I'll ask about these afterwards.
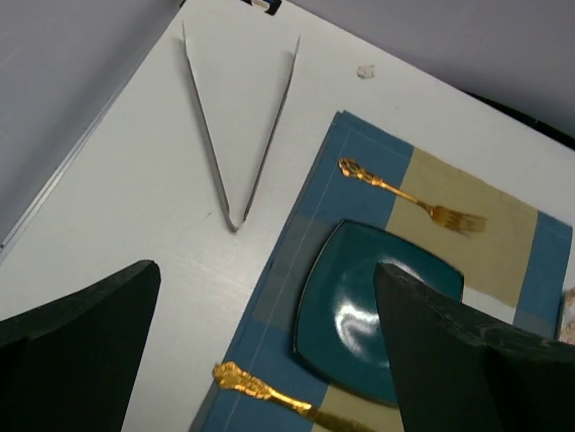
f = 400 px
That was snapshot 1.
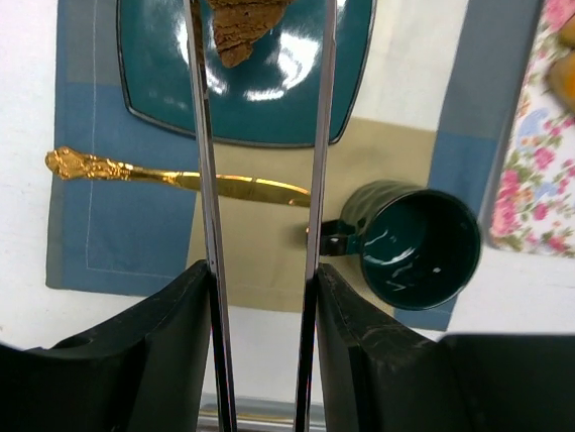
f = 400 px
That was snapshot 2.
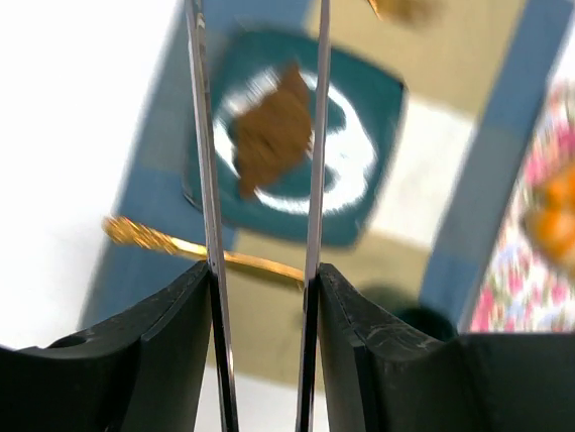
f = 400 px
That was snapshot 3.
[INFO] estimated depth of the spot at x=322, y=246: 395 millimetres
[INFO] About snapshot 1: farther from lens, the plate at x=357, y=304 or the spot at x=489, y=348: The plate at x=357, y=304
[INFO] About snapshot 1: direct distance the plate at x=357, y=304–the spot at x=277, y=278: 95 millimetres
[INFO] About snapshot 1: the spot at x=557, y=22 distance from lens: 484 millimetres
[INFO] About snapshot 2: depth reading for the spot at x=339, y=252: 289 millimetres
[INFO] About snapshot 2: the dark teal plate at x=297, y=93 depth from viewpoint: 312 millimetres
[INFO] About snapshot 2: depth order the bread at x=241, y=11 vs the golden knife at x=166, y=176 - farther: The golden knife
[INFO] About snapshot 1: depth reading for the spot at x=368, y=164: 528 millimetres
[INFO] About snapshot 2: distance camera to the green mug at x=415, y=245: 357 millimetres
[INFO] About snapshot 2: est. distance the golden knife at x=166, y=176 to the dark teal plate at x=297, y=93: 126 millimetres
